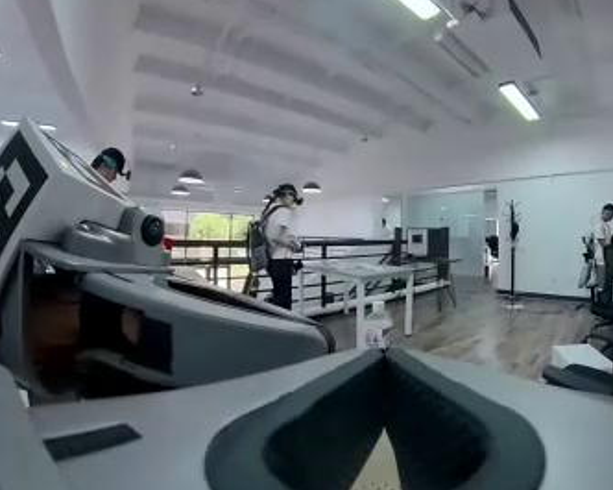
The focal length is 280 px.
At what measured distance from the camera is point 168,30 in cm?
285.0

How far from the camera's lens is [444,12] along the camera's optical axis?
160.0 cm

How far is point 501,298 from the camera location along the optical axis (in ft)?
12.961

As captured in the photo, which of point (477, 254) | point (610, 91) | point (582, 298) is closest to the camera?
point (610, 91)

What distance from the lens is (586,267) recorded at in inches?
99.01

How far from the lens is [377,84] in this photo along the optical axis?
4053 millimetres

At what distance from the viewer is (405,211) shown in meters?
5.704

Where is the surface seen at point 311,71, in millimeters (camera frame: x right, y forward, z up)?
(-45, 3856, 2638)

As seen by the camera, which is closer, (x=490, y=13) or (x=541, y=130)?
(x=490, y=13)

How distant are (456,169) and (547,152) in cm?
181.9

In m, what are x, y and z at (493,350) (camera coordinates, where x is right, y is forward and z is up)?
(1.717, 2.209, -1.075)

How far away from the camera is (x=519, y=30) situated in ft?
4.520

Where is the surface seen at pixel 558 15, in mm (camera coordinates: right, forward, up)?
(2200, 1358, 2145)

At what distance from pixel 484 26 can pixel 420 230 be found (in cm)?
294.2

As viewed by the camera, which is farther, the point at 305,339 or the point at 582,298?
the point at 582,298

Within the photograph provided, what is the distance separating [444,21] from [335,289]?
12.594 ft

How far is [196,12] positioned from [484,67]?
10.615 ft

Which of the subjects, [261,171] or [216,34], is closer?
[216,34]

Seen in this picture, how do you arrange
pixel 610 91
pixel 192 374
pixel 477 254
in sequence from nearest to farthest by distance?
1. pixel 192 374
2. pixel 610 91
3. pixel 477 254

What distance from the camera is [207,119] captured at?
537.0 centimetres

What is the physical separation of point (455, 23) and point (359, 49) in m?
1.756

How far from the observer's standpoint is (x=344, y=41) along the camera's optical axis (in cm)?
290.1

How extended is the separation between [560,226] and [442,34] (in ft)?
11.975
